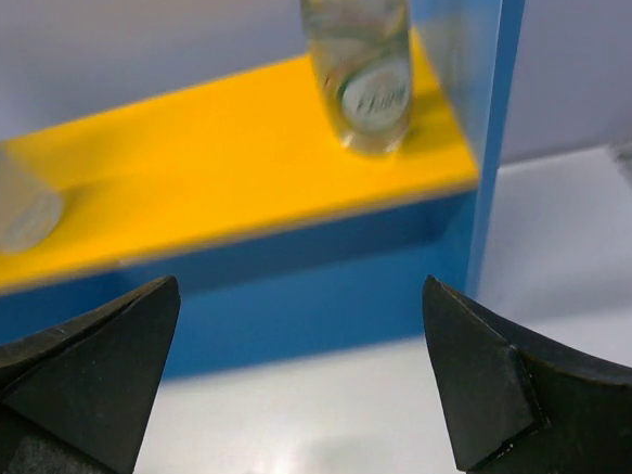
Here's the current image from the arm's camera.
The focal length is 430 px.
Input: How far would I have to move to get from the spot at pixel (296,159) to the spot at pixel (430,112) in a straight line? In inches, please. Number only.
Output: 4.4
Input: Find the depth of the spot at pixel (108,89). In inches, please. Number only.
Output: 19.5
Input: Please identify which of the spot at pixel (88,207) and the spot at pixel (301,263) is nearest the camera.
Output: spot at pixel (88,207)
